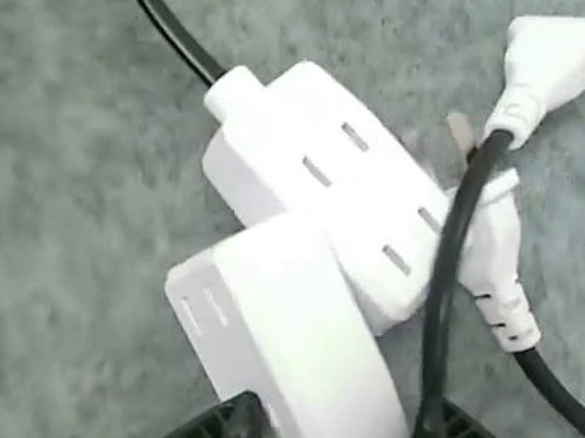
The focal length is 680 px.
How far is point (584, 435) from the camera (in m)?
0.167
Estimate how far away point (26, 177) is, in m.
0.127
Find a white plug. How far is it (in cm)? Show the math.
Position in the image: (298, 147)
Edges: (212, 86), (430, 271)
Span in the image = √((430 − 212)² + (271 − 86)²) = 286 px
Actual span ≈ 5.4 cm
Distance = focal length × actual span / span in the image = 680 × 5.4 / 286 = 12.8 cm
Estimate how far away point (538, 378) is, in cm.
16.2
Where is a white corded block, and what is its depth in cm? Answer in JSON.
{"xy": [268, 313], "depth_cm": 11.2}
